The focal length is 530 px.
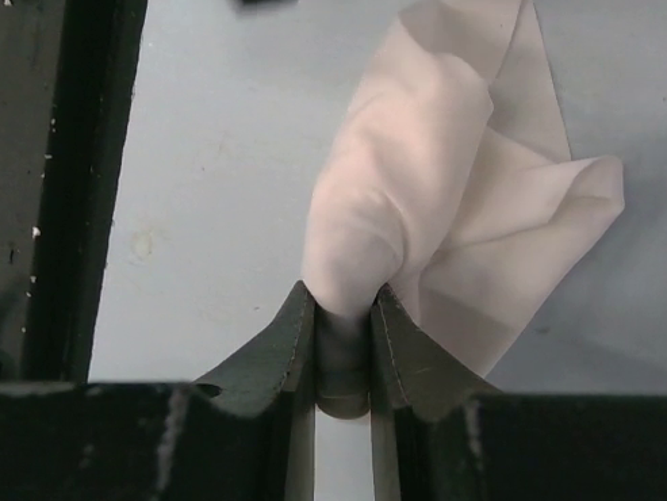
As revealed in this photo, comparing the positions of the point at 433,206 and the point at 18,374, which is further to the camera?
the point at 18,374

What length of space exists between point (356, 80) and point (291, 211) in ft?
0.150

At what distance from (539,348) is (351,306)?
0.197ft

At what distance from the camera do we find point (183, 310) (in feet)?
0.641

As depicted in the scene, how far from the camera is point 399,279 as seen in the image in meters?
0.133

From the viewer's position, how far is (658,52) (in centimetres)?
12.4

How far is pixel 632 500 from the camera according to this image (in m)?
0.030

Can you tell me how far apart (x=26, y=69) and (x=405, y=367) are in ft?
0.655

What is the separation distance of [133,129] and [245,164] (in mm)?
50

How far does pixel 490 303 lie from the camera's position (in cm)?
13.8

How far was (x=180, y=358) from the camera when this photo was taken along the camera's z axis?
19.9cm

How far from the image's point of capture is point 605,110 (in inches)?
5.13

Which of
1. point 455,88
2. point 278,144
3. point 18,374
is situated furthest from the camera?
point 18,374

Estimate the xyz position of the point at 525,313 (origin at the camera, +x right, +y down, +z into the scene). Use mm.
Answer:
(50, 16, 136)

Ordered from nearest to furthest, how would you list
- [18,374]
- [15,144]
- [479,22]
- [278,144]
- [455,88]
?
[455,88]
[479,22]
[278,144]
[15,144]
[18,374]

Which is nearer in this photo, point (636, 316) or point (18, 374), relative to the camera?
point (636, 316)

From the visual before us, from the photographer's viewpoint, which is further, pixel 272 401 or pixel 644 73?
pixel 644 73

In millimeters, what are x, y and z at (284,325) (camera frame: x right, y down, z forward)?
(-10, 15, 109)

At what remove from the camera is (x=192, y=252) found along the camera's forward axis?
0.190 meters

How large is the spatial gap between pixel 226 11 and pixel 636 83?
0.124 metres

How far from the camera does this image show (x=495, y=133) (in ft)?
0.441

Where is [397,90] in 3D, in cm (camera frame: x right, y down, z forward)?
(1.5, -3.7, 12.0)

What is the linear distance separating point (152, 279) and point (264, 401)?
5.52 inches
